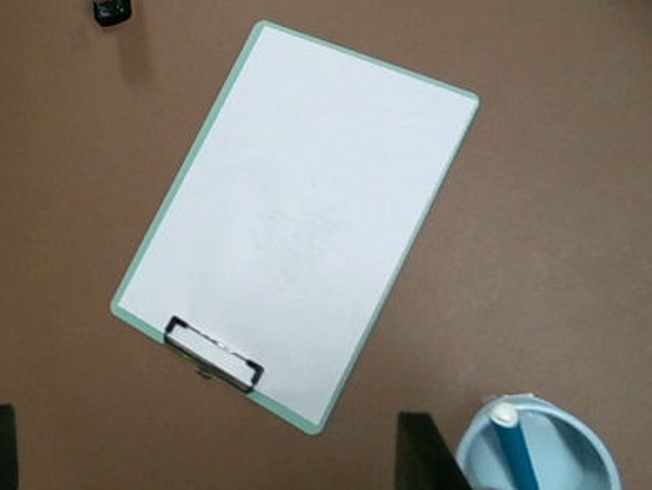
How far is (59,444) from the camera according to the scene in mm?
576

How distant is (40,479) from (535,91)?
54.5 cm

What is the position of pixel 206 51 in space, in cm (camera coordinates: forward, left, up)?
(61.2, 11.7, 19.0)

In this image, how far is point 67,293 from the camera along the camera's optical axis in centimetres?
60.0

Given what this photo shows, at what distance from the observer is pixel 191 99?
0.606 metres

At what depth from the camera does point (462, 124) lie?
0.546 meters

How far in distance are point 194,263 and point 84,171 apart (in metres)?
0.157

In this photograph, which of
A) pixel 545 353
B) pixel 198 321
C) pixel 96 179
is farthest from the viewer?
pixel 96 179

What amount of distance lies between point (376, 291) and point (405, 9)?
0.832 ft

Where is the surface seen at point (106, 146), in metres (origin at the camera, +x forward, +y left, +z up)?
(0.618, 0.218, 0.098)

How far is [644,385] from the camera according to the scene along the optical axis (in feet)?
1.605

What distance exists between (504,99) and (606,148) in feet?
0.282

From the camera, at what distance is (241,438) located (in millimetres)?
542

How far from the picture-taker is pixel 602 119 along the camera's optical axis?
1.722 ft

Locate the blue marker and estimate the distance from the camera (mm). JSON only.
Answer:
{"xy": [515, 447], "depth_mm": 413}

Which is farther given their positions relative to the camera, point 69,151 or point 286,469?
point 69,151

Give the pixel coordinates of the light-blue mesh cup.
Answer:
[594, 482]

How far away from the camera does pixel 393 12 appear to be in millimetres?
577

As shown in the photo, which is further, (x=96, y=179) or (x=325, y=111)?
(x=96, y=179)
